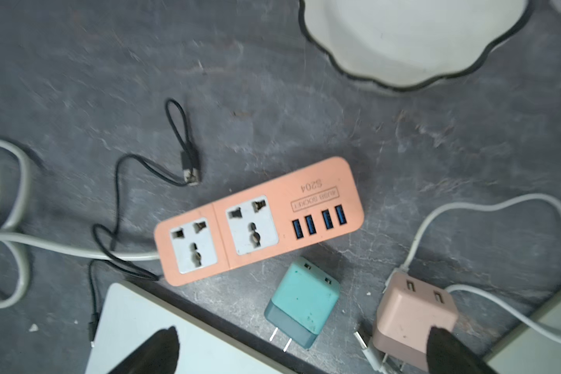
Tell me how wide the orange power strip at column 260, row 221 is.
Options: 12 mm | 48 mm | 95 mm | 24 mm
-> 48 mm
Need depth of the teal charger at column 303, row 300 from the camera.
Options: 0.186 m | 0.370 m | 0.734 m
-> 0.186 m
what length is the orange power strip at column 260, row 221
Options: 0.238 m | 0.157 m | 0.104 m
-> 0.157 m
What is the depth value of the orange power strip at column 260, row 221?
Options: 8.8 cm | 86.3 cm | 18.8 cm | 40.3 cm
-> 18.8 cm
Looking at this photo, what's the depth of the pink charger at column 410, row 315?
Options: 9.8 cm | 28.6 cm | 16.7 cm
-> 16.7 cm
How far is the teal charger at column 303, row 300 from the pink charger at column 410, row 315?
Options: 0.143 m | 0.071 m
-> 0.071 m
